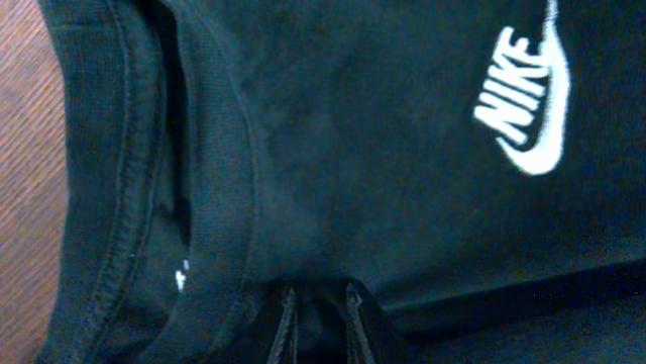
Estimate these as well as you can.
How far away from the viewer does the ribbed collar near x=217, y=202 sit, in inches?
4.4 inches

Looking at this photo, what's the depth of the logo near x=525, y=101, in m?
0.104 meters

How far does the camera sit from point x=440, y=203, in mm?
108 millimeters

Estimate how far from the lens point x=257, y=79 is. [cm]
11.4 centimeters

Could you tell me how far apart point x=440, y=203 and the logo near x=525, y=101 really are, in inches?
1.6 inches

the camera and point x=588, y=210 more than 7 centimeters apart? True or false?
true

